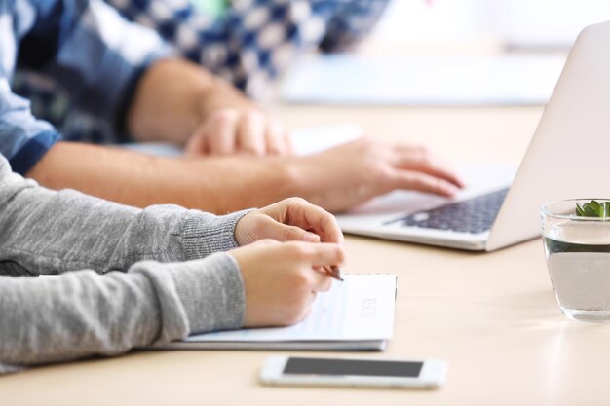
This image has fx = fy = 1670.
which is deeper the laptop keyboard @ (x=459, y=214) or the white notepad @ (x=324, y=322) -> The laptop keyboard.
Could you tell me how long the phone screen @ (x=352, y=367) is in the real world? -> 10.1 centimetres.
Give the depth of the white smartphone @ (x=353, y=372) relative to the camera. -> 123.8 centimetres.
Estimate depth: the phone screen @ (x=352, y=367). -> 124.6 centimetres.
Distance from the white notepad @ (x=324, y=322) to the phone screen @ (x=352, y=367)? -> 8.6 centimetres.
